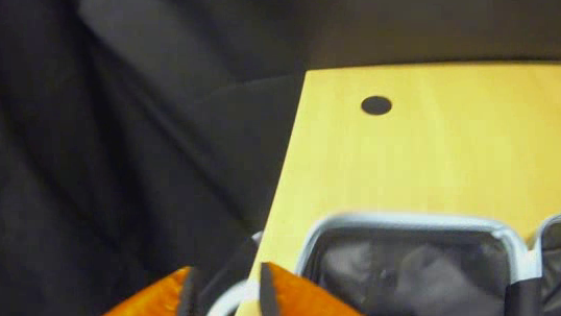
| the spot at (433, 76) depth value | 60.7 centimetres |
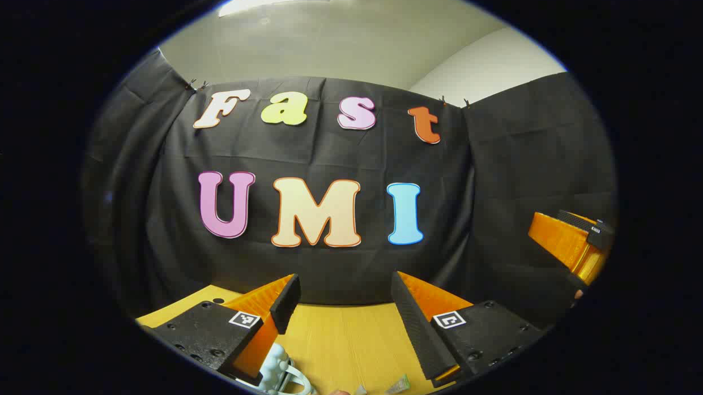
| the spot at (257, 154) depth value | 62.4 centimetres |
